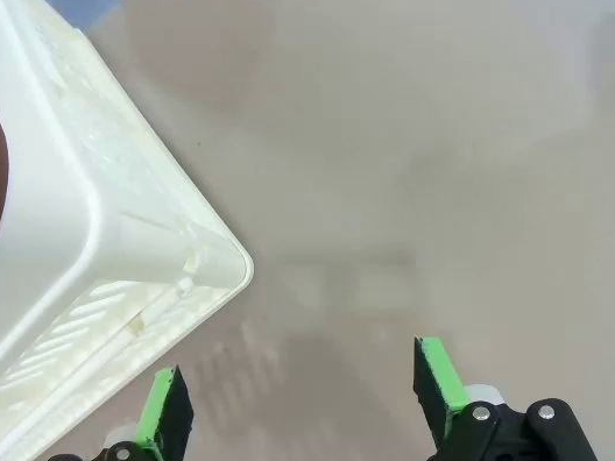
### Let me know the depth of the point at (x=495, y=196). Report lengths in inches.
9.8 inches.

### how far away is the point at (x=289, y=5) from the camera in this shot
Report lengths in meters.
0.282 meters.

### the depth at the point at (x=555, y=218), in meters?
0.242 meters.

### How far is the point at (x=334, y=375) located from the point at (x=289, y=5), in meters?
0.258 meters.

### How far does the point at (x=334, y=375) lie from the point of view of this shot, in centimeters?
24.2 centimeters.

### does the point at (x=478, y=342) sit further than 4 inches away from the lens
Yes.

